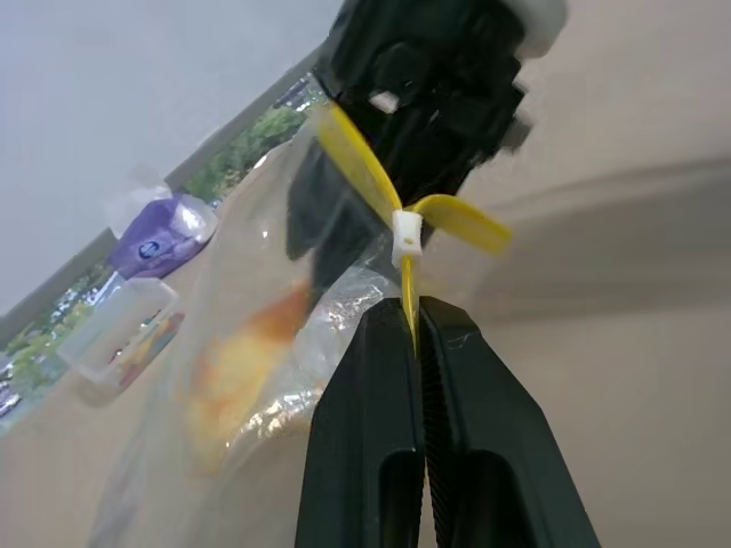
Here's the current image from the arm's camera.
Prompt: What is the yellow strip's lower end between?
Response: the black gripper jaws

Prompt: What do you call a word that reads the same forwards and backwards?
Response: a palindrome

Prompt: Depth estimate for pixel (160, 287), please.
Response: Around 42.0 cm

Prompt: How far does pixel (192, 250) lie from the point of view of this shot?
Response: Around 51.1 cm

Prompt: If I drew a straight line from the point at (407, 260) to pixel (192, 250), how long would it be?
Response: Around 46.1 cm

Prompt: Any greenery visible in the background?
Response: yes, on the left

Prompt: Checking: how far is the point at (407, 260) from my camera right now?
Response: Around 9.9 cm

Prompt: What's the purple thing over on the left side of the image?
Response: It's a shiny purple plastic packet with something white sticking out of its top.

